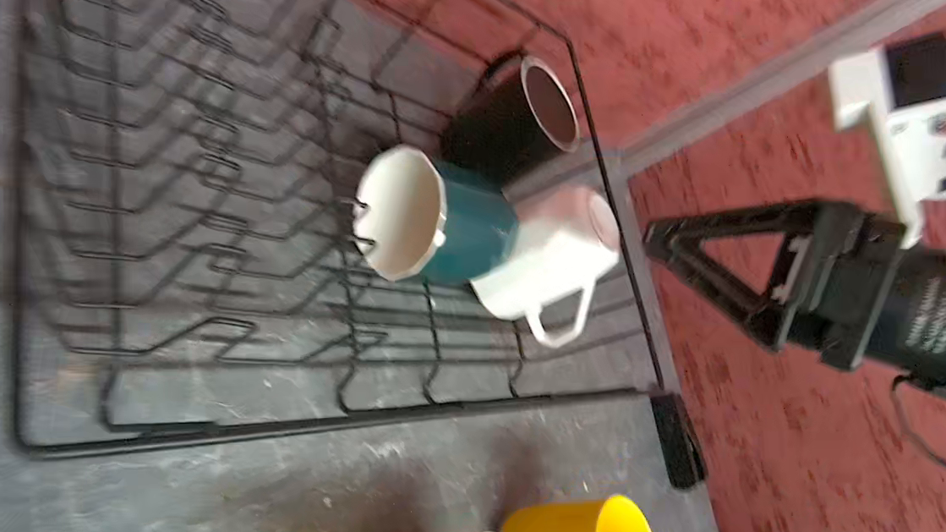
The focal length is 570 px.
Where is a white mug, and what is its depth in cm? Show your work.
Location: (567, 244)
Edge pixels: (520, 317), (599, 194)
Size in the image = sqrt((599 - 520)^2 + (317 - 194)^2) = 146 px
Physical size: about 11.5 cm
Distance = focal length * physical size / size in the image = 570 * 11.5 / 146 = 44.9 cm
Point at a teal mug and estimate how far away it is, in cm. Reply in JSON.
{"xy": [438, 223], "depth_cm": 36.8}
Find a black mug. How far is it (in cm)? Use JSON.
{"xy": [511, 128], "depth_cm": 47.0}
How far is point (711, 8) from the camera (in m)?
0.666
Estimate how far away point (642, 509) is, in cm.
61.1
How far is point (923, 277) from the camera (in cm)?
25.2
